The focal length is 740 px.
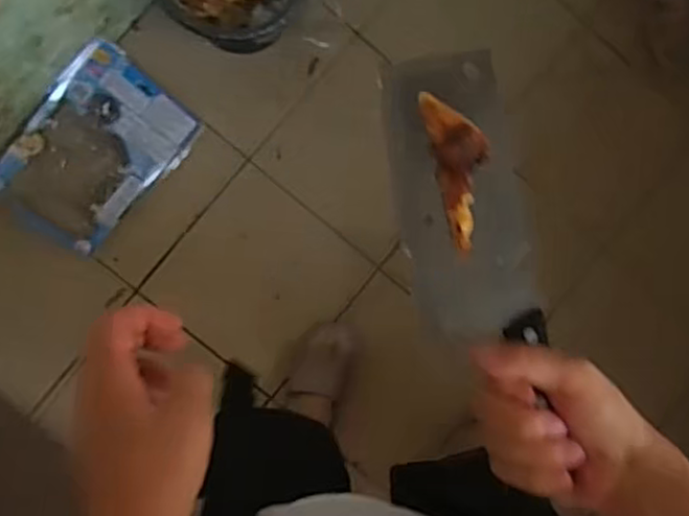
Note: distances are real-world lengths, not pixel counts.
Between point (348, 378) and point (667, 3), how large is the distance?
2.799 ft

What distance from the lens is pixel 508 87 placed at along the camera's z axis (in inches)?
51.80

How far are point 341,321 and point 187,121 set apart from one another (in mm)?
424

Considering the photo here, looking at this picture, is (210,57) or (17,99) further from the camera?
(210,57)

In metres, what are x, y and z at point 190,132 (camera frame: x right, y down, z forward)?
(-0.258, -0.212, 1.268)

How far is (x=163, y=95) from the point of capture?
1.25 m

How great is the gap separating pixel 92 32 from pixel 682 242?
42.33 inches

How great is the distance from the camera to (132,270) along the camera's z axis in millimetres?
1273

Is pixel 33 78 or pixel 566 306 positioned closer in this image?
pixel 33 78

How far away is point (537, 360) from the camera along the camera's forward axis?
397mm

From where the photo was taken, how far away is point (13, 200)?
4.034ft

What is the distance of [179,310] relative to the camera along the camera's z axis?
4.217 feet

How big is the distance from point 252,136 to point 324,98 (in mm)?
140

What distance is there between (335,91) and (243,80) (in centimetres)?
15.8

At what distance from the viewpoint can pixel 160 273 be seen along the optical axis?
4.202 ft

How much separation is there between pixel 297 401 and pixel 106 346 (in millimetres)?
907

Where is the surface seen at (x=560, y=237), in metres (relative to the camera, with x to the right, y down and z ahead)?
(0.403, -0.038, 1.351)

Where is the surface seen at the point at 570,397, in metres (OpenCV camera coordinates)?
(0.124, 0.077, 0.397)

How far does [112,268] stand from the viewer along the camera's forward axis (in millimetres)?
1268

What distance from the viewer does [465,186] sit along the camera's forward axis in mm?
432
